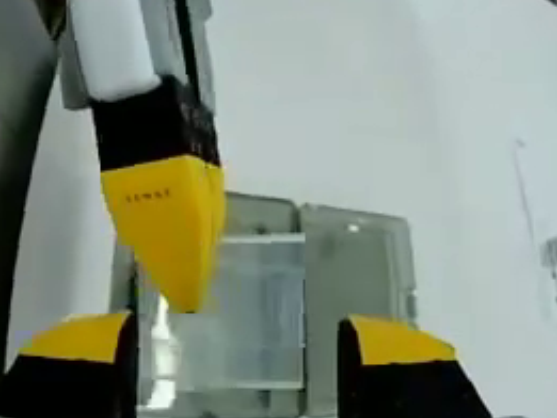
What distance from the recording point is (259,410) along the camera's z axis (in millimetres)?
287

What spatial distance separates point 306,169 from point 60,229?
0.726 ft

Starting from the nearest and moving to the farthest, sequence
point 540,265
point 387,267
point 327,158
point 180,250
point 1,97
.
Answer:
point 180,250 < point 1,97 < point 387,267 < point 327,158 < point 540,265

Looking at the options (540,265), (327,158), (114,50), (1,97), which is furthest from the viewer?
(540,265)

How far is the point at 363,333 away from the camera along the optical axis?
10.5 centimetres

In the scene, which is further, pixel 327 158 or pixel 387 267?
pixel 327 158

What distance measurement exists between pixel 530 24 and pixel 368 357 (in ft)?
3.174

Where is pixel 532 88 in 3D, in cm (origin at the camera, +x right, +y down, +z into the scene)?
(44.9, -18.7, 68.0)

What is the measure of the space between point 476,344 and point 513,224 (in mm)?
173

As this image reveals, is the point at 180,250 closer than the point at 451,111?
Yes

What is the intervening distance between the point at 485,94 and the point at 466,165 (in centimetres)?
15.5

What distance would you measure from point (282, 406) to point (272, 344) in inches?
1.97

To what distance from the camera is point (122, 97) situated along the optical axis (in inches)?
4.41

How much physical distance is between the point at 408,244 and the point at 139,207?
0.318m

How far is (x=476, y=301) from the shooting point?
449 mm

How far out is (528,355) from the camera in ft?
1.499

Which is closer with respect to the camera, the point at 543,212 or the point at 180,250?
the point at 180,250

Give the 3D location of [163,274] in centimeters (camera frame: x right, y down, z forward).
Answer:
(-3.3, 2.0, 12.9)

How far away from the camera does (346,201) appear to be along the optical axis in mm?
421

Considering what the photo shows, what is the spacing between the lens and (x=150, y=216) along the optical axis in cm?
12.1

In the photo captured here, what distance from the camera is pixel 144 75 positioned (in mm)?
108

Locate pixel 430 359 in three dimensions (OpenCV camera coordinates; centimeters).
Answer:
(3.2, 3.3, 8.9)

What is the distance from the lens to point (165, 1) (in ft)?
0.378
